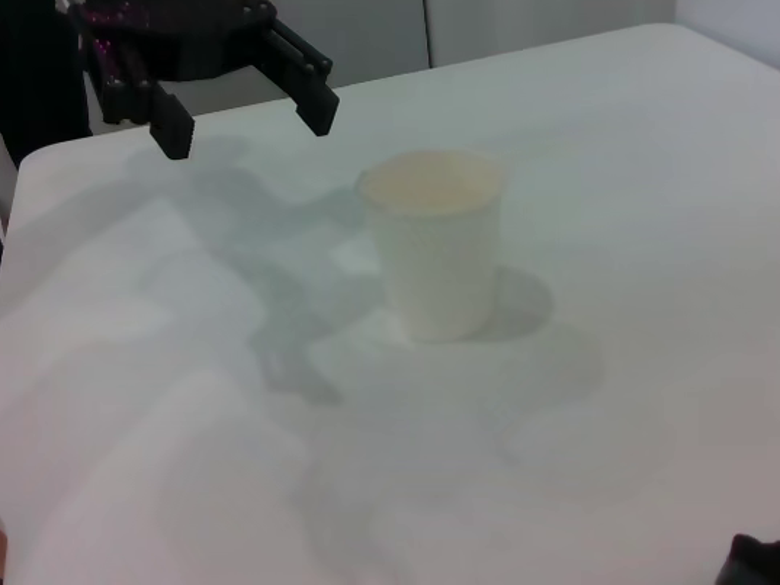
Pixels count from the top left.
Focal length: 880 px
Compute the real length of the cup at (432,244). I need it in inches. Round it. 4in.
Check whether the width of the cup at (432,244) is under 2in. Write 1 for yes and 0 for no. 0
